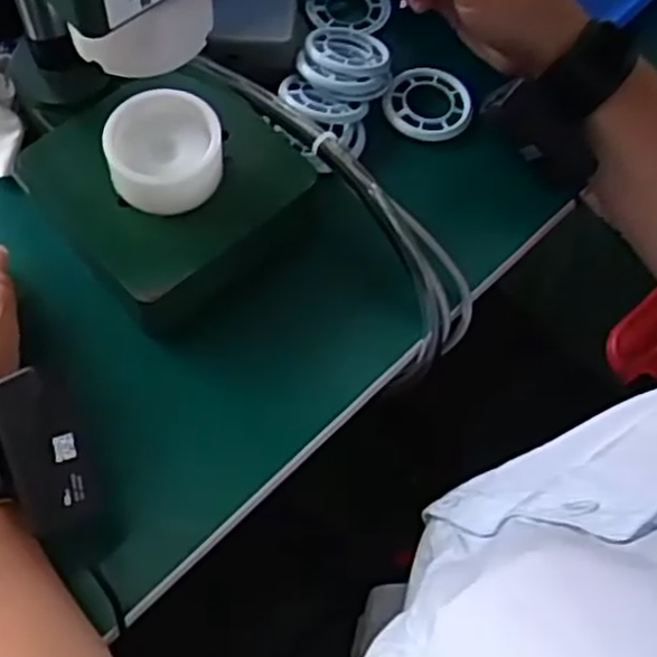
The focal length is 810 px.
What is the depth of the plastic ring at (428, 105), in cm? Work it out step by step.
Opposite edges: (381, 106), (473, 106)
Physical size ≈ 5.8 cm
Size in pixels = 473 - 381 = 92 px
Distance = focal length · physical size / size in pixels = 810 · 5.8 / 92 = 51.1 cm
